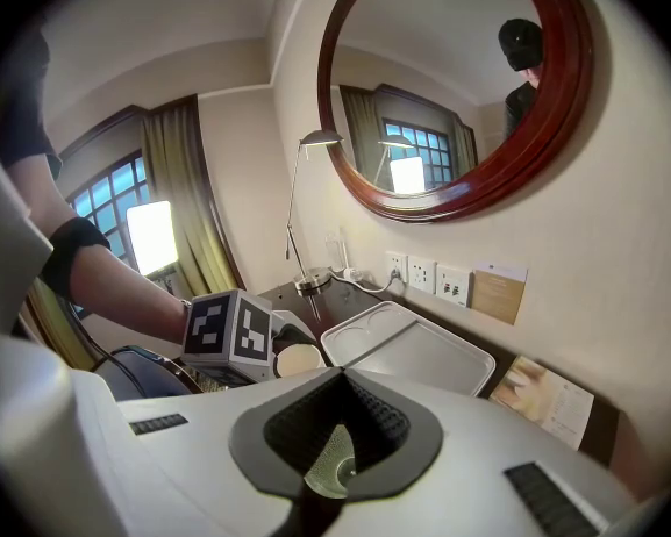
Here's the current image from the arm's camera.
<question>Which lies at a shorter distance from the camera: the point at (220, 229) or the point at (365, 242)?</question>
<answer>the point at (365, 242)</answer>
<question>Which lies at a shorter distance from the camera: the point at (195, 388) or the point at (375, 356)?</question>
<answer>the point at (375, 356)</answer>
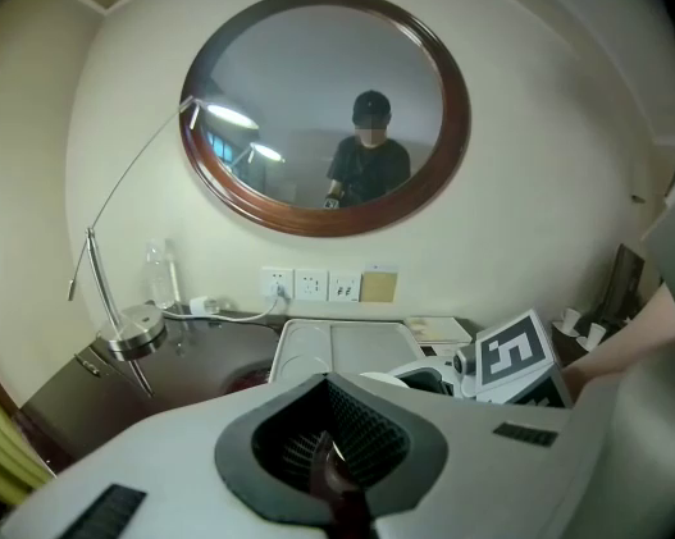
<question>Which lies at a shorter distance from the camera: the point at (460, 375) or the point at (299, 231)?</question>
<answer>the point at (460, 375)</answer>
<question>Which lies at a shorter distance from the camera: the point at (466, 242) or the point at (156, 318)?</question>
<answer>the point at (156, 318)</answer>
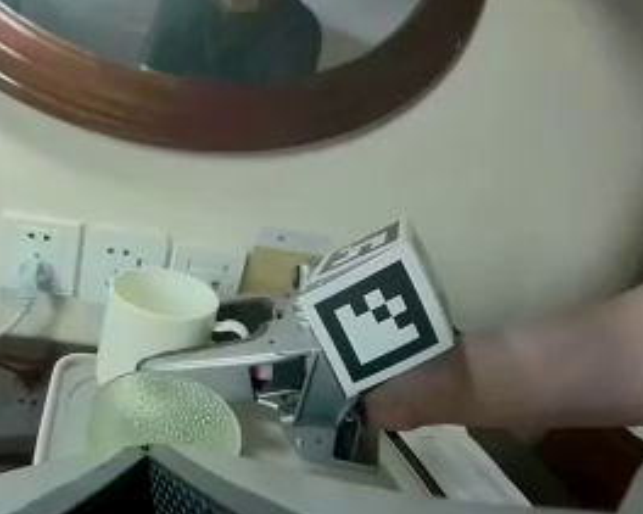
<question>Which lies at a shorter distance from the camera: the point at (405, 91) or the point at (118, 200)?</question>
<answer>the point at (118, 200)</answer>
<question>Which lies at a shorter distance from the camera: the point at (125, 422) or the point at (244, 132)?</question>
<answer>the point at (125, 422)</answer>
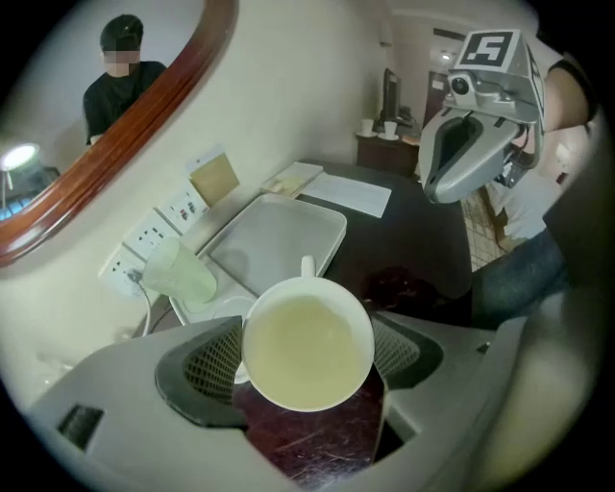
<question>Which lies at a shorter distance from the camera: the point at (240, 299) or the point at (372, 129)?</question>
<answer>the point at (240, 299)</answer>
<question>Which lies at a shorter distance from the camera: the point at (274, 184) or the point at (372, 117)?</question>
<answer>the point at (274, 184)</answer>
